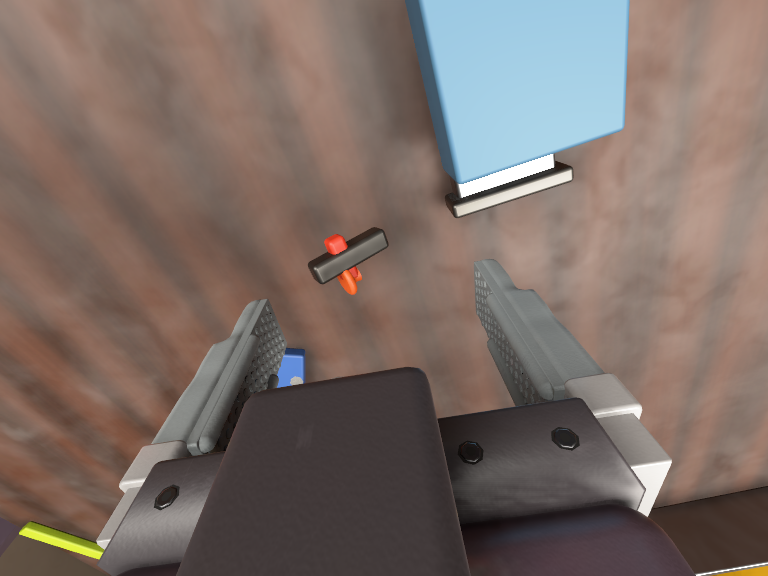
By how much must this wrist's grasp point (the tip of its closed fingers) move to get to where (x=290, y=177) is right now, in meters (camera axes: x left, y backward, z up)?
(0.045, -0.018, 0.067)

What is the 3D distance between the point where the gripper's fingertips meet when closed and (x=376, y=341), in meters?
0.082

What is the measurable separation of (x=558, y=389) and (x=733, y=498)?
0.470 m

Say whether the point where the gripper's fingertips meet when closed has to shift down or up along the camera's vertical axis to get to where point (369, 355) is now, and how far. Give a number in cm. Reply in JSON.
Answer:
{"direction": "down", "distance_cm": 4.1}

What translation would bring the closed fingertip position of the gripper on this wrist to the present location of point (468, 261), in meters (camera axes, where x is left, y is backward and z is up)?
(-0.057, -0.048, 0.024)

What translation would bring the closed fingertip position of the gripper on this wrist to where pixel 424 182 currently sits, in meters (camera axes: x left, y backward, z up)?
(-0.026, -0.022, 0.065)

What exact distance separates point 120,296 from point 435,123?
0.699 feet

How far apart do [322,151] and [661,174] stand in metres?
0.186

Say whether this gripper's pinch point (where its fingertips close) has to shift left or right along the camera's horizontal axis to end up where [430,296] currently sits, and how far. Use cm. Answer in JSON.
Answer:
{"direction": "right", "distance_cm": 3.5}

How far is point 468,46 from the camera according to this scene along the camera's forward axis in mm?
105

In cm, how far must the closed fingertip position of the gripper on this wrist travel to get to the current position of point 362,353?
9.1

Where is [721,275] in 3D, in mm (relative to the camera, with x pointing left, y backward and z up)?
(-222, -218, 8)

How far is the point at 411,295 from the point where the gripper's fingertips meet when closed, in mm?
63

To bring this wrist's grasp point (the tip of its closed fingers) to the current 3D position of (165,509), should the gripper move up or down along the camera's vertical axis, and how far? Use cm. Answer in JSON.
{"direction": "down", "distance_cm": 3.5}

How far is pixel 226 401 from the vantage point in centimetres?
10.3

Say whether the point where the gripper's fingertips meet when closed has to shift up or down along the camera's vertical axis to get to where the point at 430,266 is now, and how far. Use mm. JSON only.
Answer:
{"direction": "up", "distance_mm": 21}

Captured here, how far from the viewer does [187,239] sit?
191 mm

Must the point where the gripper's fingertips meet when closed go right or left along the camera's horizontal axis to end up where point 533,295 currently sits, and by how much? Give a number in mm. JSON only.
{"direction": "right", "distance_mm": 57}

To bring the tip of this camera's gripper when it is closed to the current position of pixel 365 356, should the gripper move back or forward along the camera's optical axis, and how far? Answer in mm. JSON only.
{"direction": "forward", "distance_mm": 83}

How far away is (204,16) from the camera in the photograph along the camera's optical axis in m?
0.142
